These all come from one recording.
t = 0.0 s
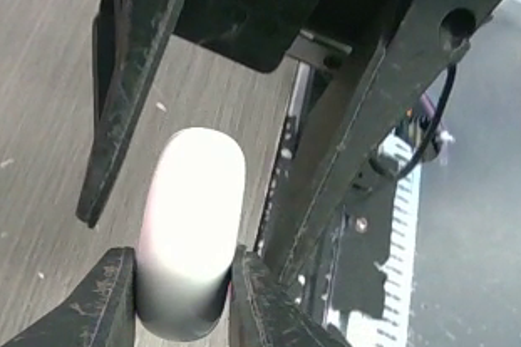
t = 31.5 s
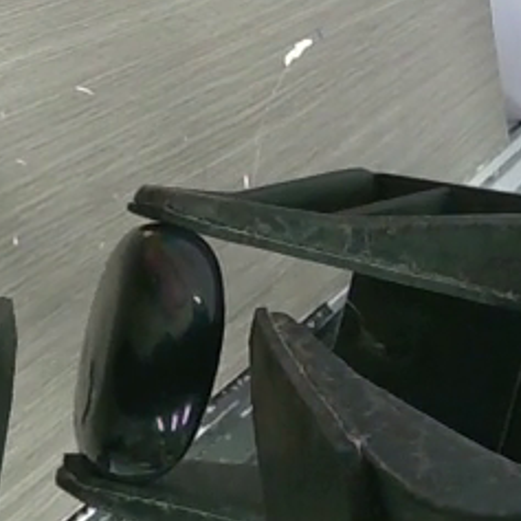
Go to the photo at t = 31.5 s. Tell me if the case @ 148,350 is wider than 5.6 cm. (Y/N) N.
